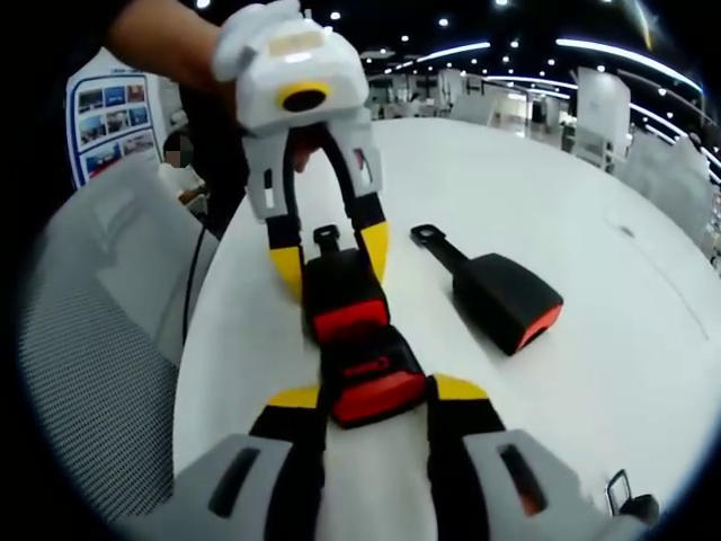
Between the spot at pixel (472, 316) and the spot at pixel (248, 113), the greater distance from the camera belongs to the spot at pixel (472, 316).
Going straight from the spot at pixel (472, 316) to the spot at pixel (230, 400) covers 17cm.
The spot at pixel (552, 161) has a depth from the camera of 50cm.
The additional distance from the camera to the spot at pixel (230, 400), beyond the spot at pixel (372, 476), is 3cm.
